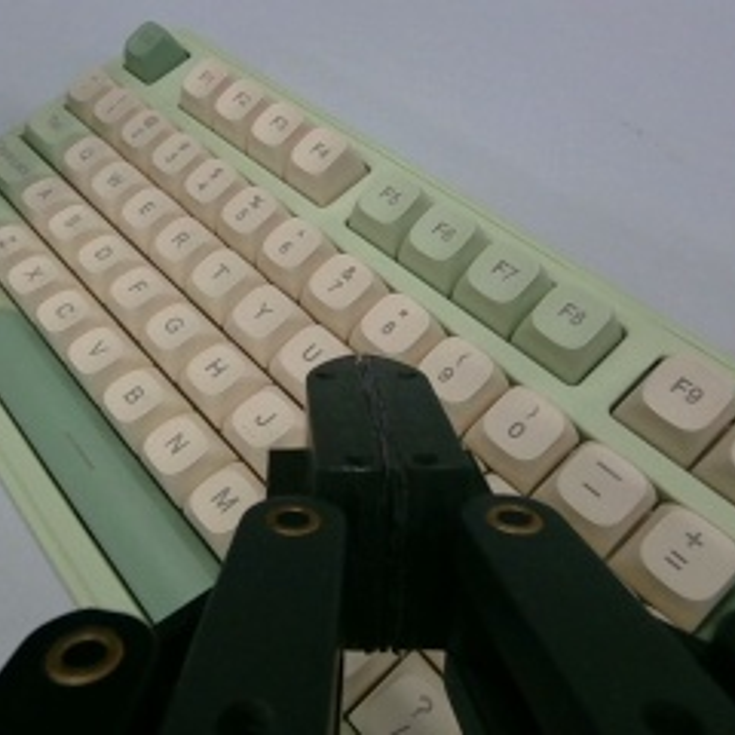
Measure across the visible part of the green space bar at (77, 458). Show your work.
Actual span ≈ 1.7 cm
Edges: (55, 476), (113, 432)
Span in the image = √((113 - 55)² + (476 - 432)²) = 73 px
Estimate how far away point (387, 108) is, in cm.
25.5
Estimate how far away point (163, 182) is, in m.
0.205
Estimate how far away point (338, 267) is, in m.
0.169
